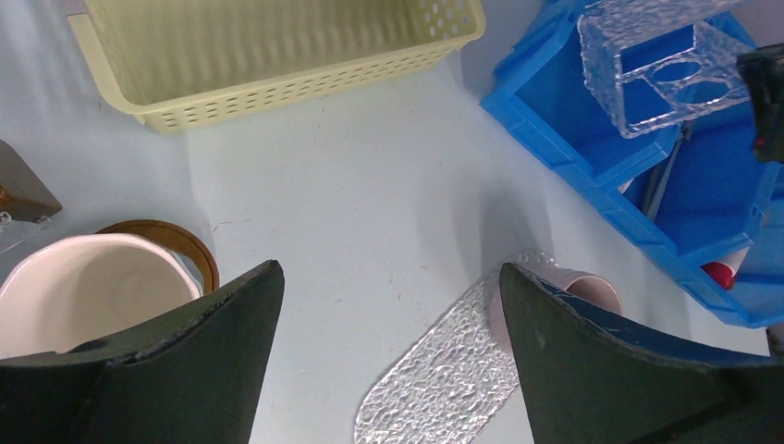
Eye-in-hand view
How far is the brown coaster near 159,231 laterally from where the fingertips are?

Left: 17.1 centimeters

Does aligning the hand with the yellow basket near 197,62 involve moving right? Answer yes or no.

No

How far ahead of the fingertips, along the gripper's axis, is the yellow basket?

Approximately 23.4 centimeters

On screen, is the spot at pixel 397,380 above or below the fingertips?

Below

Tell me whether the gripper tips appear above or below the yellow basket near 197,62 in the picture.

Below

